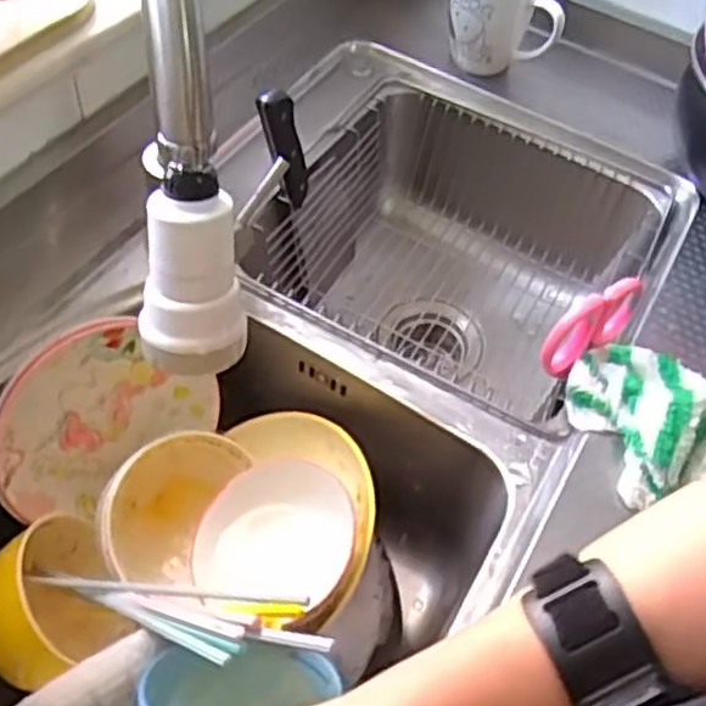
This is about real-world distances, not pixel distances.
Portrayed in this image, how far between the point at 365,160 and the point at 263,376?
262 millimetres

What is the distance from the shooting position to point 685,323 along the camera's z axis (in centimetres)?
66.6

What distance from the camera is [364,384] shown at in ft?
2.117

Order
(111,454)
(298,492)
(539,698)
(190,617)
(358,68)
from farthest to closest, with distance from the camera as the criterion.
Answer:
1. (358,68)
2. (111,454)
3. (298,492)
4. (190,617)
5. (539,698)

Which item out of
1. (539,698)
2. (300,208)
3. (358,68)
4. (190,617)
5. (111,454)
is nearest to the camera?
(539,698)

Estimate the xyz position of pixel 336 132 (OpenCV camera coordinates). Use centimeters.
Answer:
(-1.6, -21.6, 79.4)

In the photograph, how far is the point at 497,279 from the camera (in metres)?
0.899

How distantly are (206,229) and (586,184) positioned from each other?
0.519m

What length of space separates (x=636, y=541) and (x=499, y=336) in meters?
0.542

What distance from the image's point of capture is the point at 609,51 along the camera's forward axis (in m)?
0.839

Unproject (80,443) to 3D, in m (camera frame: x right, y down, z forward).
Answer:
(-0.210, 0.068, 0.662)

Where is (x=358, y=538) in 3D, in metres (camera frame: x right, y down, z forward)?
(0.004, 0.132, 0.626)

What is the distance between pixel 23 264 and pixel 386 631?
487 mm

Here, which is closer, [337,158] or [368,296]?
[337,158]

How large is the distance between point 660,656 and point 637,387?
0.293 meters

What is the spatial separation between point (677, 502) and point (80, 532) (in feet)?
1.547

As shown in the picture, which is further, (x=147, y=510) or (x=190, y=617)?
(x=147, y=510)

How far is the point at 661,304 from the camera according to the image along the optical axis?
2.199 ft

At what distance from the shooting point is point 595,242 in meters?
0.833

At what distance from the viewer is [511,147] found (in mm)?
808

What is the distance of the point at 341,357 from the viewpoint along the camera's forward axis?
64.9 cm

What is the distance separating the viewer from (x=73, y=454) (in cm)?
66.3

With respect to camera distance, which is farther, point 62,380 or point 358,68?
point 358,68
